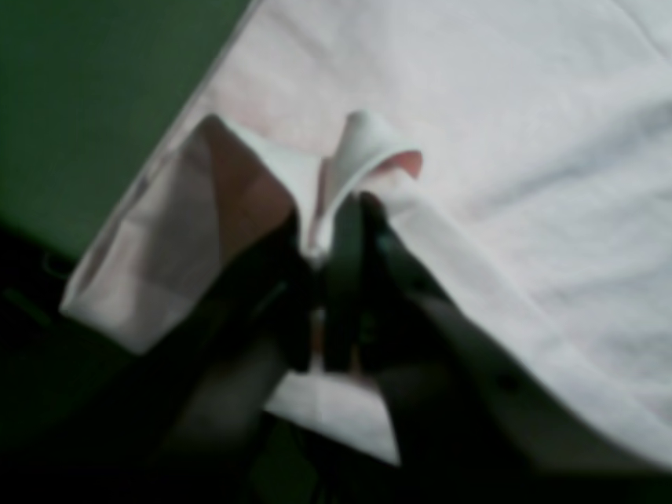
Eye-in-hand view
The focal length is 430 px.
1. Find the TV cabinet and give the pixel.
no TV cabinet in view
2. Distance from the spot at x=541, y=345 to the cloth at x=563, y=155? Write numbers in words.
nine centimetres
